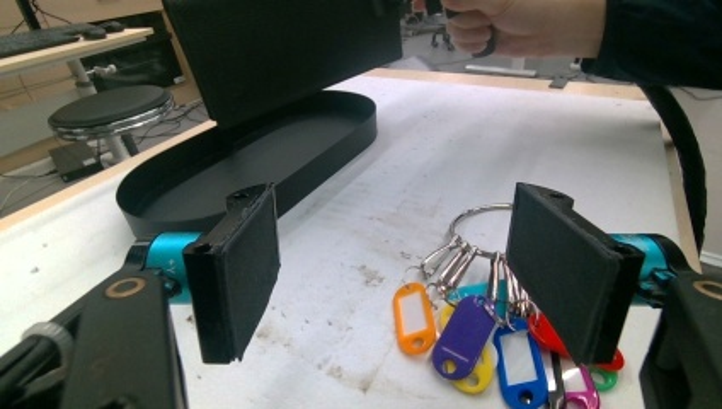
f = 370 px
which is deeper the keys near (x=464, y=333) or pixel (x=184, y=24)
Pixel (x=184, y=24).
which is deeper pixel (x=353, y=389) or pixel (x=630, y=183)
Pixel (x=630, y=183).
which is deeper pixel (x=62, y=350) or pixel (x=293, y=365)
Pixel (x=293, y=365).
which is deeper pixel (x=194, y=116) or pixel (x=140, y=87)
Pixel (x=194, y=116).
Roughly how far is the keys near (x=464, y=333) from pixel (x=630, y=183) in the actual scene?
22.8 cm.
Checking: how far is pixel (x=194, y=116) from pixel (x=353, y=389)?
253.7 cm.
